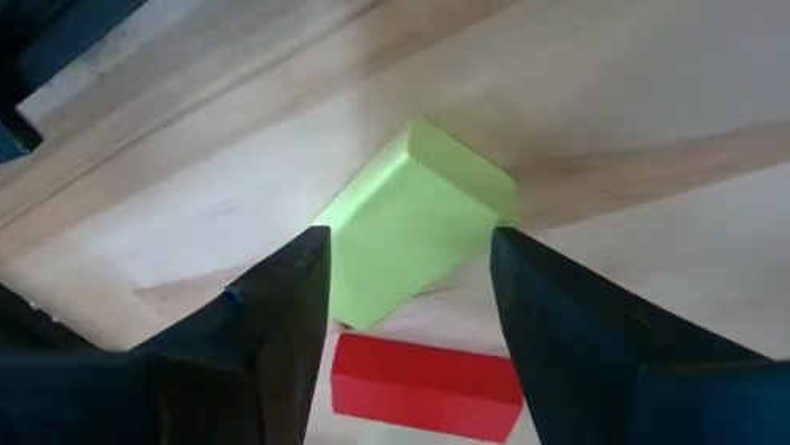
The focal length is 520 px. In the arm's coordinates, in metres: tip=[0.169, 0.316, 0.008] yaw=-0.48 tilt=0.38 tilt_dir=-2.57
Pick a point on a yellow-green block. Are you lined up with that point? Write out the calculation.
Yellow-green block: at (409, 231)
Spot straight below the gripper: (424, 233)
Offset right in the image ~ -0.004 m
Offset up in the image ~ 0.000 m
Image right, in the arm's axes = (cos(yaw), sin(yaw)) = (cos(-0.48), sin(-0.48)) = (0.887, -0.462)
Image up, in the arm's axes = (-sin(yaw), cos(yaw)) = (0.462, 0.887)
Move = offset right * image right + offset up * image up = -0.004 * (0.887, -0.462) + 0.000 * (0.462, 0.887) = (-0.004, 0.002) m
Target = tip + move = (0.169, 0.316) + (-0.004, 0.002) = (0.165, 0.318) m
Length of the move = sqrt((-0.004)**2 + 0.002**2) = 0.004 m
Lined up (within 0.02 m)? 0.004 < 0.02, so yes
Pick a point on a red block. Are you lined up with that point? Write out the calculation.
Red block: at (428, 382)
Spot straight below the gripper: (424, 233)
Offset right in the image ~ 0.004 m
Offset up in the image ~ -0.072 m
Image right, in the arm's axes = (cos(yaw), sin(yaw)) = (cos(-0.48), sin(-0.48)) = (0.887, -0.462)
Image up, in the arm's axes = (-sin(yaw), cos(yaw)) = (0.462, 0.887)
Move = offset right * image right + offset up * image up = 0.004 * (0.887, -0.462) + (-0.072) * (0.462, 0.887) = (-0.030, -0.066) m
Target = tip + move = (0.169, 0.316) + (-0.030, -0.066) = (0.139, 0.250) m
Length of the move = sqrt((-0.030)**2 + (-0.066)**2) = 0.072 m
Lined up (within 0.02 m)? 0.072 >= 0.02, so no
